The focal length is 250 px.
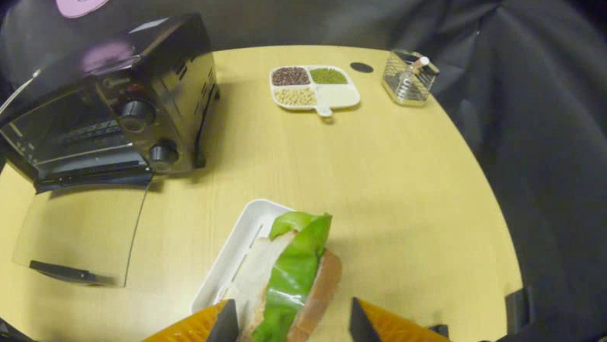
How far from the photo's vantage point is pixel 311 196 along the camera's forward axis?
0.316 m

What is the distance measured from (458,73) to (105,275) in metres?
1.078

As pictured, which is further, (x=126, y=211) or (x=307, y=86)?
(x=307, y=86)

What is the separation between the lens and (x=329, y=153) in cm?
36.7

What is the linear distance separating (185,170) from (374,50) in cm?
64.7

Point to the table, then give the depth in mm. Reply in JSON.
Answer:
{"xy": [400, 211], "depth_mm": 317}

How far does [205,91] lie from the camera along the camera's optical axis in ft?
1.226

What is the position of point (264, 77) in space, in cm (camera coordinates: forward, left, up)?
(49.2, 7.8, 22.6)

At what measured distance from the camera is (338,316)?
0.221 meters

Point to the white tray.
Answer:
(242, 245)

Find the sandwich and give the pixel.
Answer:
(292, 280)

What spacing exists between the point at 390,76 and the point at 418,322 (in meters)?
0.493

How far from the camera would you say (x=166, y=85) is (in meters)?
0.229

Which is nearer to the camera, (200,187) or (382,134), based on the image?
(200,187)

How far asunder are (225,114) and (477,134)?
2.620ft

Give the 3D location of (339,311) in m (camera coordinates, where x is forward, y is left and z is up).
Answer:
(0.225, -0.040, -0.167)

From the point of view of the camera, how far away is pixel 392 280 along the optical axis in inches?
9.93

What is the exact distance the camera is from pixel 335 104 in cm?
43.1

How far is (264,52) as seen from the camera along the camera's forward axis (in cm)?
58.0

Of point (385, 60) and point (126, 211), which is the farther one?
point (385, 60)
